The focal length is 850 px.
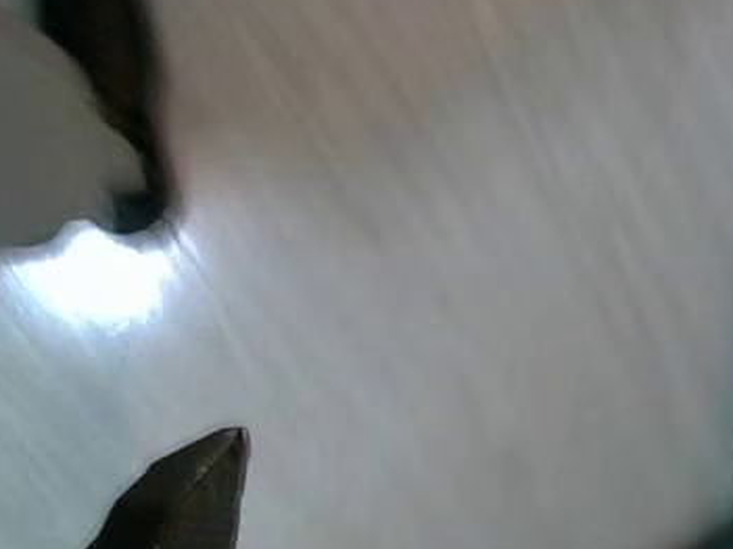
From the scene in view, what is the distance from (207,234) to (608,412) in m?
0.34

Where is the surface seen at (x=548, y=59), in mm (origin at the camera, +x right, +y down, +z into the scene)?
(124, -145, 580)

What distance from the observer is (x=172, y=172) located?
56.9 cm

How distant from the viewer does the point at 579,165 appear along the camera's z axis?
60.2cm

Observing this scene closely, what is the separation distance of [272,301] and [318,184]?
88mm

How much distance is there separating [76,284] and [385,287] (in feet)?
0.68

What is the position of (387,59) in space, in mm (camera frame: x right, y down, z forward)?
(15, -140, 567)

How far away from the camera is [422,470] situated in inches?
25.43

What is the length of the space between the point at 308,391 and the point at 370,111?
0.666 feet

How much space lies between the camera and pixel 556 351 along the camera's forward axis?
0.64m

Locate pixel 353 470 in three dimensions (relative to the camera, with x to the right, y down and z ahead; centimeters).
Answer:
(-0.9, 15.0, 63.8)

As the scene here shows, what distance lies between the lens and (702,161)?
2.006ft

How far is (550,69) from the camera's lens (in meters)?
0.58

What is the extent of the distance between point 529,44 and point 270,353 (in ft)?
0.91

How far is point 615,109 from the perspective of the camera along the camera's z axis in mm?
594

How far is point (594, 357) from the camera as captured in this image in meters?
0.64

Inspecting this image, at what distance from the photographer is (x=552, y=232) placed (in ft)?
2.01

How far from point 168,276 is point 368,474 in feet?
0.69
